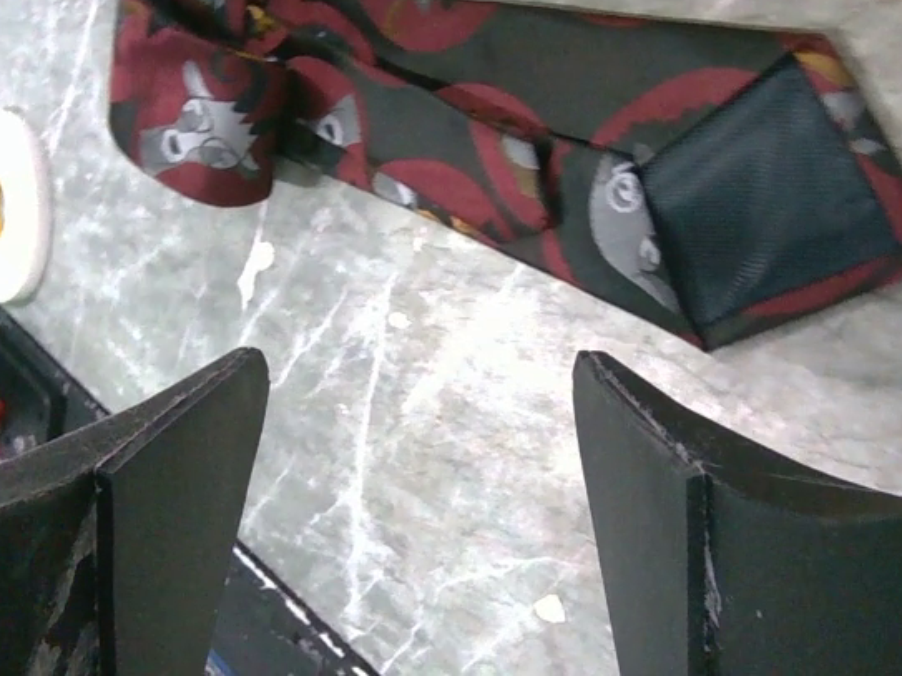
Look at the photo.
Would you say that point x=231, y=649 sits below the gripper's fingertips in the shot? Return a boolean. true
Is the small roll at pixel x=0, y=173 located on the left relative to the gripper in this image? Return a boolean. true
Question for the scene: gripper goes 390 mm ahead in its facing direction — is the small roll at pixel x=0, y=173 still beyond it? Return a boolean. false
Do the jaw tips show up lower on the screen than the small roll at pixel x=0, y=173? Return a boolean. true
